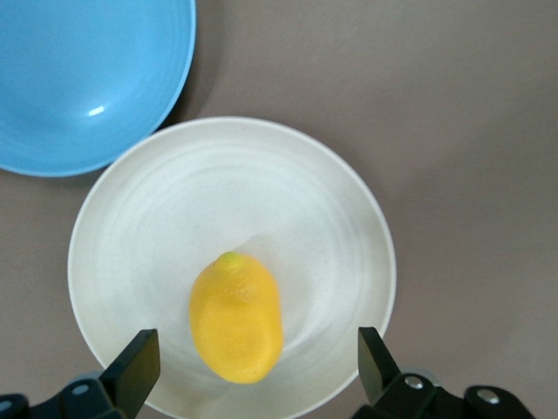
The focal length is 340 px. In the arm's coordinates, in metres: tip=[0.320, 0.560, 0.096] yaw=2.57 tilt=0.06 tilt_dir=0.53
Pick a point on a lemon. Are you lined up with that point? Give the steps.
Lemon: at (235, 307)
Going straight down, the gripper lands at: (263, 304)
Error right in the image ≈ -0.016 m
Error up in the image ≈ -0.001 m
Image right, in the arm's axes = (cos(yaw), sin(yaw)) = (cos(2.57), sin(2.57)) = (-0.841, 0.541)
Image up, in the arm's axes = (-sin(yaw), cos(yaw)) = (-0.541, -0.841)
Move = error right × image right + error up × image up = -0.016 × (-0.841, 0.541) + (-0.001) × (-0.541, -0.841) = (0.014, -0.008) m
New position = tip + move = (0.320, 0.560) + (0.014, -0.008) = (0.334, 0.552) m
Distance to move = √(0.014² + (-0.008)²) = 0.016 m
Lined up (within 0.02 m)? 0.016 < 0.02, so yes
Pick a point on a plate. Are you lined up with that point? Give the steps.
Plate: at (212, 187)
Going straight down, the gripper lands at: (263, 304)
Error right in the image ≈ -0.038 m
Error up in the image ≈ 0.064 m
Image right, in the arm's axes = (cos(yaw), sin(yaw)) = (cos(2.57), sin(2.57)) = (-0.841, 0.541)
Image up, in the arm's axes = (-sin(yaw), cos(yaw)) = (-0.541, -0.841)
Move = error right × image right + error up × image up = -0.038 × (-0.841, 0.541) + 0.064 × (-0.541, -0.841) = (-0.003, -0.074) m
New position = tip + move = (0.320, 0.560) + (-0.003, -0.074) = (0.317, 0.486) m
Distance to move = √((-0.003)² + (-0.074)²) = 0.074 m
Lined up (within 0.02 m)? 0.074 ≥ 0.02, so no
